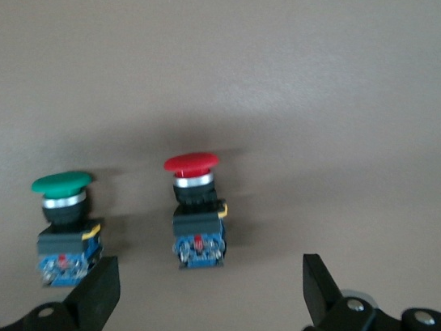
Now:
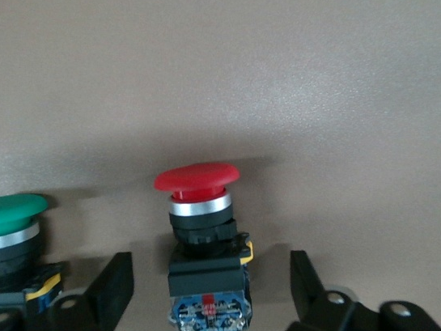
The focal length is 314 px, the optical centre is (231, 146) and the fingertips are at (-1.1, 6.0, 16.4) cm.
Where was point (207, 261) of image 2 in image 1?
[197, 214]
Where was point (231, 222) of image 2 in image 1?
[213, 191]
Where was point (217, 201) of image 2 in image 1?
[204, 178]
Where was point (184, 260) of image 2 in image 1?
[183, 214]
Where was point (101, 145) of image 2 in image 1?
[126, 136]
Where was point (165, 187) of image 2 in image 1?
[170, 168]
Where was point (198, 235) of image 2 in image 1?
[192, 199]
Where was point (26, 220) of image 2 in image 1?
[78, 189]
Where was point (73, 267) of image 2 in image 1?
[106, 222]
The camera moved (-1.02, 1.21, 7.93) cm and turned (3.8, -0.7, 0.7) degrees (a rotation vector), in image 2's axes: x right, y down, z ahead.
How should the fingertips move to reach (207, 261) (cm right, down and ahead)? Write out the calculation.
In image 1: (197, 214)
Lens distortion: small
Without the rotation = (197, 214) rotated by (-3.8, 0.7, -0.7) degrees = (201, 236)
Parallax in y = 236 - 261 = -25 px
Pixels from centre = 236 - 146 = 90 px
Depth = (focal length · move down - pixels from centre · move ahead) / parallax = (314 · 1.21 - 90 · 7.93) / (-25) = (379.94 - 713.7) / (-25) = -333.76 / (-25) = 13.4 cm
Right of the camera = (x - centre x) · depth / focal length = (207 - 231) · 13.4 / 314 = -1.0 cm
Down from the camera = (y - centre y) · depth / focal length = (261 - 146) · 13.4 / 314 = 4.9 cm
Offset = (right, down, depth) - fingertips = (-1.0, 4.9, 13.4) - (-1.1, 6.0, 16.4) = (0.1, -1.1, -3.0) cm
Between the fingers? maybe
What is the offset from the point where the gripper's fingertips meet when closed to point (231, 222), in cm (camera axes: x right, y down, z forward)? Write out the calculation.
In image 1: (213, 191)
Lens distortion: small
Without the rotation = (213, 191) rotated by (-3.8, 0.7, -0.7) degrees = (217, 213)
Parallax in x = 217 - 231 = -14 px
Pixels from centre = 217 - 231 = -14 px
Depth = (focal length · move right - pixels from centre · move ahead) / parallax = (314 · (-1.02) - (-14) · 7.93) / (-14) = (-320.28 - (-111.02)) / (-14) = -209.26 / (-14) = 14.9 cm
Right of the camera = (x - centre x) · depth / focal length = (231 - 231) · 14.9 / 314 = 0.0 cm
Down from the camera = (y - centre y) · depth / focal length = (222 - 146) · 14.9 / 314 = 3.6 cm
Offset = (right, down, depth) - fingertips = (0.0, 3.6, 14.9) - (-1.1, 6.0, 16.4) = (1.1, -2.4, -1.5) cm
Between the fingers? no
